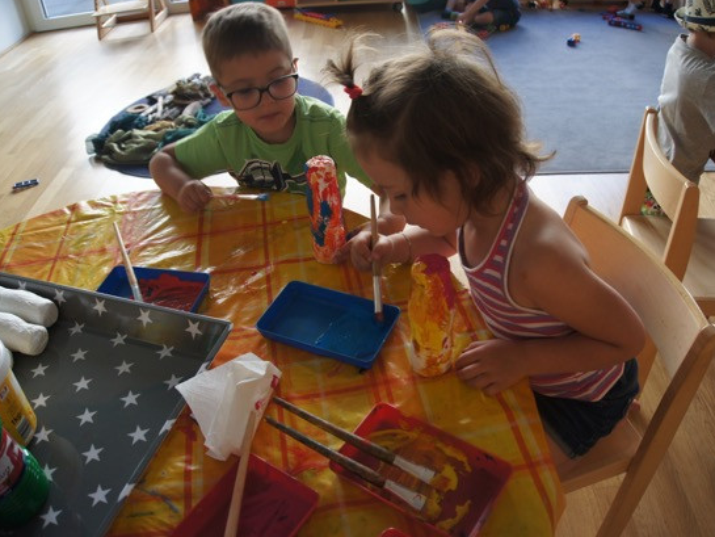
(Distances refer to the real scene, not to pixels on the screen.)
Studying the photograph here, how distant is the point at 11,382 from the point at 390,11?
453 centimetres

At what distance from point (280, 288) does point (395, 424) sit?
0.32 metres

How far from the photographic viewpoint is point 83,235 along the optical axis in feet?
3.46

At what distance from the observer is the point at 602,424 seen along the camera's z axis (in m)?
0.91

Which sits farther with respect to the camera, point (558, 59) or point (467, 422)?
point (558, 59)

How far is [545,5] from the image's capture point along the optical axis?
4.58 metres

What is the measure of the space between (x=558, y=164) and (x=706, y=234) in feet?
3.93

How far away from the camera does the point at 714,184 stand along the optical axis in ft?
7.85

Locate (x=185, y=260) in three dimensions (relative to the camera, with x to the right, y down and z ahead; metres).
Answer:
(-0.29, -0.01, 0.99)

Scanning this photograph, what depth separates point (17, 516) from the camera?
59 cm

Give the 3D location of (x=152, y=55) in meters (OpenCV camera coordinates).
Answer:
(-1.44, -1.50, 4.08)

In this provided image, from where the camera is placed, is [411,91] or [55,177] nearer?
[411,91]

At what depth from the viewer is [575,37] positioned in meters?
3.85

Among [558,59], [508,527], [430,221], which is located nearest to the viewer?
[508,527]

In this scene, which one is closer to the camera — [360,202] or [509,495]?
[509,495]

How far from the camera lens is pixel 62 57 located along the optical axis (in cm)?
414

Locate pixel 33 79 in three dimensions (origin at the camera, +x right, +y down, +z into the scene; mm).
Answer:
(-2121, -1238, 3815)

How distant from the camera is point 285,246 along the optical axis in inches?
39.1

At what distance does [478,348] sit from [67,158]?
283 centimetres

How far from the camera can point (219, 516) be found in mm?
618

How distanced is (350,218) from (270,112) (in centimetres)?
34

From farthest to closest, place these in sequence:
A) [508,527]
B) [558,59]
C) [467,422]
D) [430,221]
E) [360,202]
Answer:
1. [558,59]
2. [360,202]
3. [430,221]
4. [467,422]
5. [508,527]

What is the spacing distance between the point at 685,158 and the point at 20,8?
16.0 ft
